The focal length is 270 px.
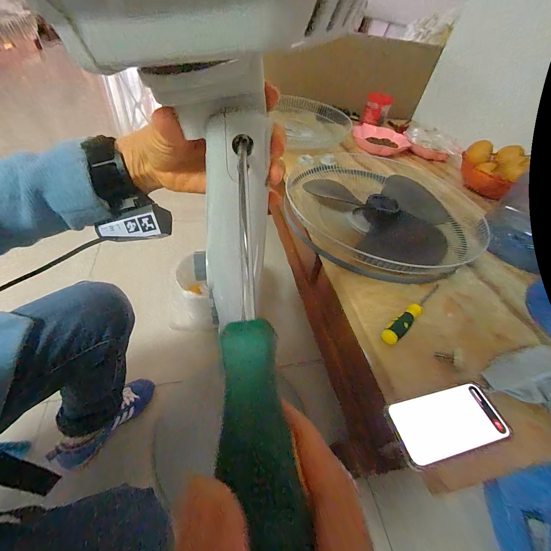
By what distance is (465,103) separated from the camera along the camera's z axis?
1615mm

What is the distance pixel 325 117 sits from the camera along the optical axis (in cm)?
112.2

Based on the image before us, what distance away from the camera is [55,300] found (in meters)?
0.411

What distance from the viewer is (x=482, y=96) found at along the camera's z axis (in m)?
1.546

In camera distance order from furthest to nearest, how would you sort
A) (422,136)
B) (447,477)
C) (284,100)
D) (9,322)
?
(284,100), (422,136), (9,322), (447,477)

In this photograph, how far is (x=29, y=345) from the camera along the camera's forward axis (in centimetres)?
37.4

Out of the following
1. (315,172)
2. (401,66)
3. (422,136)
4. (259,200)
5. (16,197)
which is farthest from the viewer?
(401,66)

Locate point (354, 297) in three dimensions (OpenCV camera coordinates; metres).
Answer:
(0.142, 0.039, 0.478)

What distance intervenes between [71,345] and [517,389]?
0.653 meters

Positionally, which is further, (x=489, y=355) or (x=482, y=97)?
(x=482, y=97)

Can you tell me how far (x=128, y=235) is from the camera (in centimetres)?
27.2

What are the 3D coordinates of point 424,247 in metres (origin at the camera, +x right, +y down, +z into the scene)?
(0.292, -0.056, 0.523)

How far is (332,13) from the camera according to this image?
0.291 ft

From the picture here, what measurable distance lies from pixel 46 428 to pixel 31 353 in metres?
0.438

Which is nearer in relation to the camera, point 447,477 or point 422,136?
point 447,477

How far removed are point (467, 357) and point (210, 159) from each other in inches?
18.14

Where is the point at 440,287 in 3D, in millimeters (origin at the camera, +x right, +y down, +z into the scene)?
(319, 23, 519)

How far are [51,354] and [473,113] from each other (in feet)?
7.276

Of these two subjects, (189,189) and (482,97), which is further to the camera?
(482,97)

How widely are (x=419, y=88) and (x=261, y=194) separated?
1.644 meters

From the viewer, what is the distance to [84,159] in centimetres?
23.3

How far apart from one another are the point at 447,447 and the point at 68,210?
1.571ft

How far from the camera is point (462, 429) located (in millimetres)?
332
